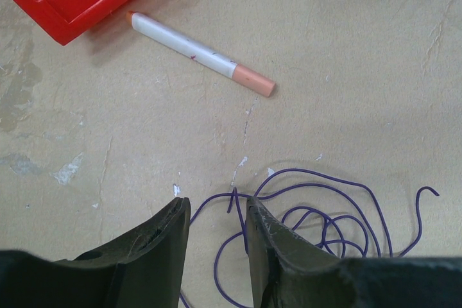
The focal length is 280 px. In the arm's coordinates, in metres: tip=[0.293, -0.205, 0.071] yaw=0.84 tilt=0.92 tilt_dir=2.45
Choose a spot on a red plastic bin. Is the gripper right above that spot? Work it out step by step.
Red plastic bin: at (65, 17)
Spot straight below the gripper: (224, 196)
Error right in the picture ≈ -0.102 m
Error up in the picture ≈ 0.118 m
Picture right, in the arm's axes = (cos(yaw), sin(yaw)) = (cos(0.84), sin(0.84)) = (0.667, 0.745)
Picture up, in the arm's axes = (-sin(yaw), cos(yaw)) = (-0.745, 0.667)
Move = error right × picture right + error up × picture up = -0.102 × (0.667, 0.745) + 0.118 × (-0.745, 0.667) = (-0.156, 0.003) m
Goal = tip + move = (0.293, -0.205) + (-0.156, 0.003) = (0.137, -0.202) m
Length of the move = √((-0.156)² + 0.003²) = 0.156 m
Lined up (within 0.02 m)? 0.156 ≥ 0.02, so no
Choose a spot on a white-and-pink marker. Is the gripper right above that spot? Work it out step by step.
White-and-pink marker: at (142, 24)
Spot straight below the gripper: (224, 196)
Error right in the picture ≈ -0.060 m
Error up in the picture ≈ 0.127 m
Picture right, in the arm's axes = (cos(yaw), sin(yaw)) = (cos(0.84), sin(0.84)) = (0.667, 0.745)
Picture up, in the arm's axes = (-sin(yaw), cos(yaw)) = (-0.745, 0.667)
Move = error right × picture right + error up × picture up = -0.060 × (0.667, 0.745) + 0.127 × (-0.745, 0.667) = (-0.135, 0.040) m
Goal = tip + move = (0.293, -0.205) + (-0.135, 0.040) = (0.158, -0.165) m
Length of the move = √((-0.135)² + 0.040²) = 0.141 m
Lined up (within 0.02 m)? 0.141 ≥ 0.02, so no
